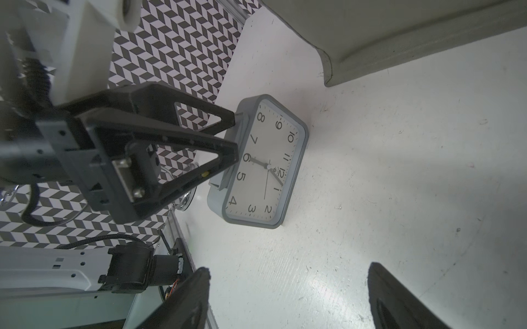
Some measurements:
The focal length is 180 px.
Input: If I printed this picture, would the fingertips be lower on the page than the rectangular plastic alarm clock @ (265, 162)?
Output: Yep.
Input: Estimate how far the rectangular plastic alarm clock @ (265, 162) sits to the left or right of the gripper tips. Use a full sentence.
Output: Relative to the jaws, the side-to-side position of the rectangular plastic alarm clock @ (265, 162) is 1.6cm to the left.
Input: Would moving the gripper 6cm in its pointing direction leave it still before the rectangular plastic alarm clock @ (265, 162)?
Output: yep
